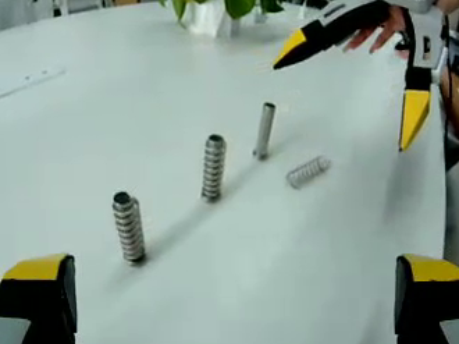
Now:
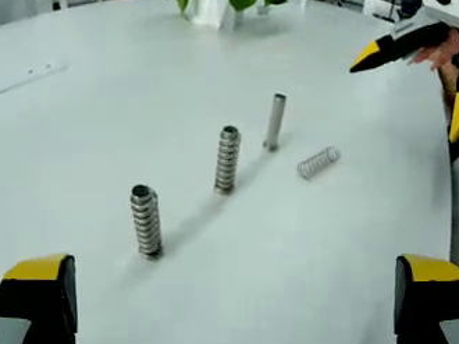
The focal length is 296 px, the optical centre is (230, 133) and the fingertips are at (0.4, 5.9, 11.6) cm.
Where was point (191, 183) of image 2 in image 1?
[180, 189]
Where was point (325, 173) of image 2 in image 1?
[315, 182]
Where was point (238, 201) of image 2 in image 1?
[226, 209]
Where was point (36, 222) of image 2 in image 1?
[28, 225]
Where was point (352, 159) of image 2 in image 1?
[343, 168]
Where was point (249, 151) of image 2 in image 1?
[237, 159]
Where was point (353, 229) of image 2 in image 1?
[343, 238]
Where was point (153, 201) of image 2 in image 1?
[135, 208]
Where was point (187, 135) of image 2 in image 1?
[179, 142]
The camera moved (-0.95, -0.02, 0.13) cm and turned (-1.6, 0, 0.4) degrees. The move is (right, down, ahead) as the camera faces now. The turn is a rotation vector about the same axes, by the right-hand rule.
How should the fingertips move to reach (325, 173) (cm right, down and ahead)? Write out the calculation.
In image 1: (315, 182)
Lens distortion: too large to triangulate
Depth by eye ≈ 26.9 cm
Right of the camera ≈ 9.1 cm
Down from the camera ≈ 3.8 cm
Offset = (right, down, depth) - fingertips = (9.1, 3.8, 26.9) - (0.4, 5.9, 11.6) = (8.7, -2.1, 15.3) cm
Would the fingertips close on that exact spot? no
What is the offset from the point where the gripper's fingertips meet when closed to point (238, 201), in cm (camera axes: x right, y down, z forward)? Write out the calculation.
In image 1: (226, 209)
Lens distortion: too large to triangulate
Depth by eye ≈ 23.0 cm
Right of the camera = (x - centre x) × depth / focal length = (238 - 230) × 23.0 / 296 = 0.6 cm
Down from the camera = (y - centre y) × depth / focal length = (201 - 133) × 23.0 / 296 = 5.3 cm
Offset = (right, down, depth) - fingertips = (0.6, 5.3, 23.0) - (0.4, 5.9, 11.6) = (0.2, -0.6, 11.4) cm
Would the fingertips close on that exact spot? no
